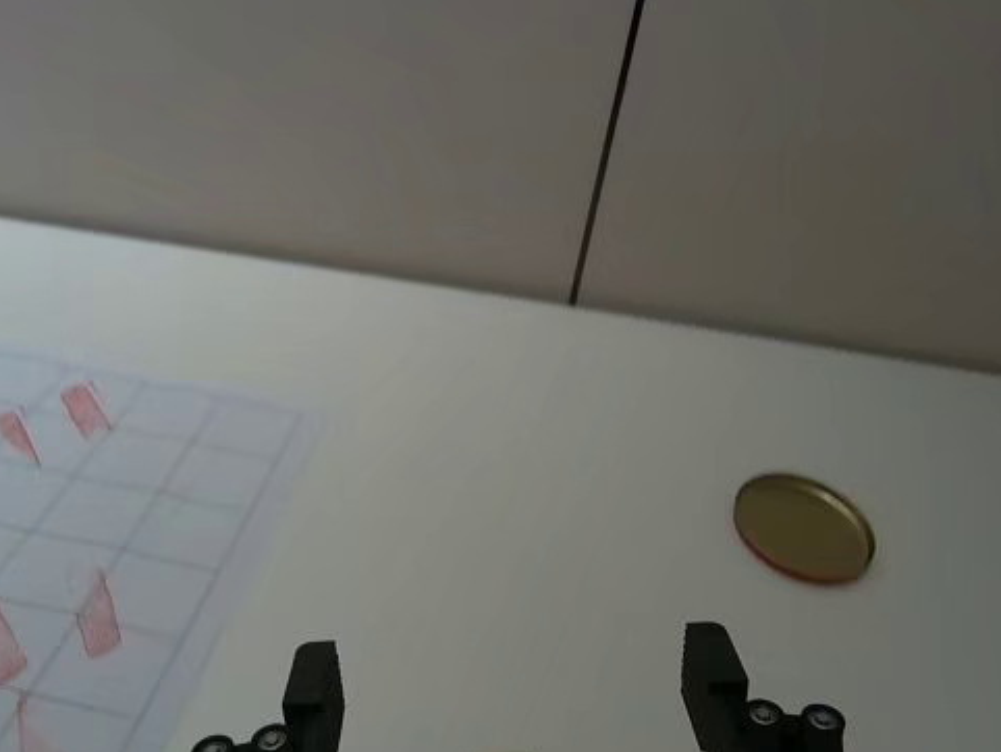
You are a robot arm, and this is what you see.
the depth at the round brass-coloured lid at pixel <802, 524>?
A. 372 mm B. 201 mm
A.
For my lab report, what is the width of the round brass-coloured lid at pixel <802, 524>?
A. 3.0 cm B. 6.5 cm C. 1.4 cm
B.
